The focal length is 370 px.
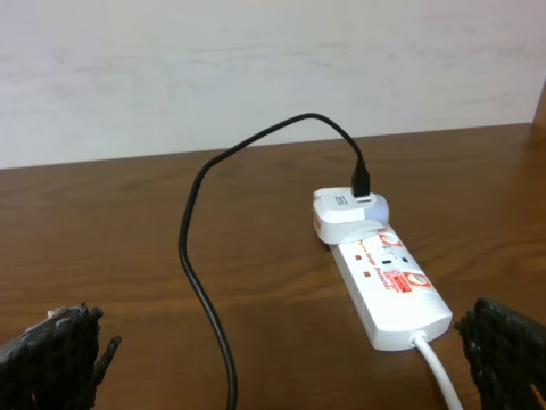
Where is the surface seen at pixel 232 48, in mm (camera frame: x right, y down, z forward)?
(-60, -232, 545)

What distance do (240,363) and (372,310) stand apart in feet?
0.352

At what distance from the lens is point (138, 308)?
32.8 cm

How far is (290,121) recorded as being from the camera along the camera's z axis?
0.599 meters

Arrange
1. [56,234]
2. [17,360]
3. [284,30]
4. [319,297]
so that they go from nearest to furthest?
1. [17,360]
2. [319,297]
3. [56,234]
4. [284,30]

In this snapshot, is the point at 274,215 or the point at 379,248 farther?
the point at 274,215

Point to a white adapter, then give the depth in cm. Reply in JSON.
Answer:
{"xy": [350, 213], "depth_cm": 33.7}

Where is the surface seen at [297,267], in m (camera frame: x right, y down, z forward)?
(0.024, 0.061, 0.363)

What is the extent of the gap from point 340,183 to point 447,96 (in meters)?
0.292

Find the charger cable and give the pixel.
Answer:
(201, 297)

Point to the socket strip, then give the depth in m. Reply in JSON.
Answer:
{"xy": [390, 284], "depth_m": 0.301}

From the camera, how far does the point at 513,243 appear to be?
379 millimetres

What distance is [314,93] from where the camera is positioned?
1.959ft

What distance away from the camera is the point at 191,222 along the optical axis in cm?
44.0

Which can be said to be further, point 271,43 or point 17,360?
point 271,43

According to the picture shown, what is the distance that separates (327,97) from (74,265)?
0.439 metres

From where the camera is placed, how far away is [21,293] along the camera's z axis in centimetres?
35.3

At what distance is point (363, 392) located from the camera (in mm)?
252

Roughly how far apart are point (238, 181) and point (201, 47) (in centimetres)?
20.6

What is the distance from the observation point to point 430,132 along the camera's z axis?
0.637 m
